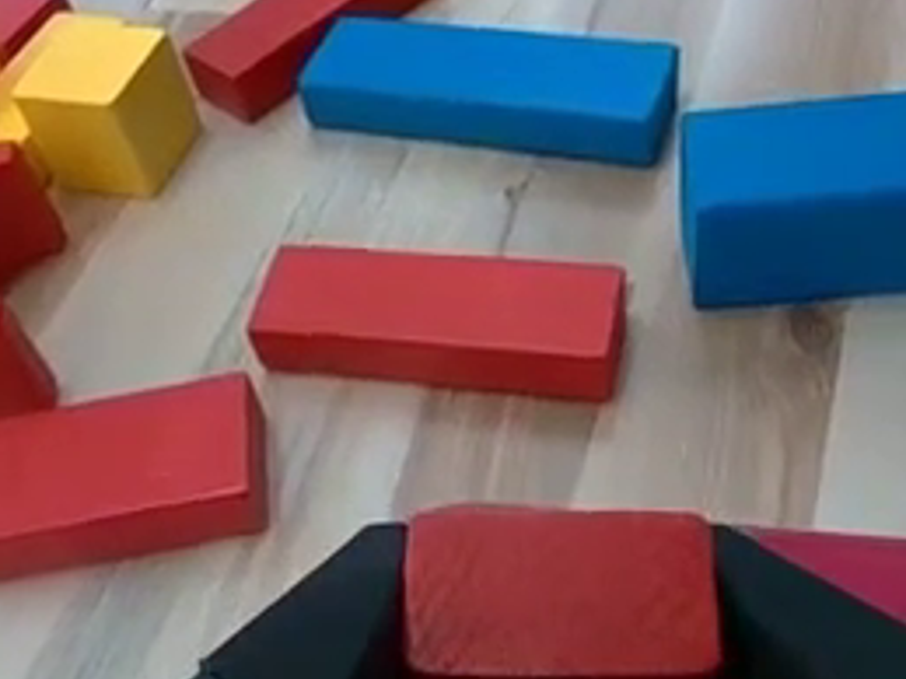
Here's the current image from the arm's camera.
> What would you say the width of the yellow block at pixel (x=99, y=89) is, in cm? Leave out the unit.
4.3
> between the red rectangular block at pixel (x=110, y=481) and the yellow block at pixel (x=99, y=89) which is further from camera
yellow block
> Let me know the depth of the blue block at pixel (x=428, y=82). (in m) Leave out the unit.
0.276
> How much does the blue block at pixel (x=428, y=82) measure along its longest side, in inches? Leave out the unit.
3.6
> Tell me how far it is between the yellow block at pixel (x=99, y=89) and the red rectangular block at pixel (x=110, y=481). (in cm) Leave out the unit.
10.5
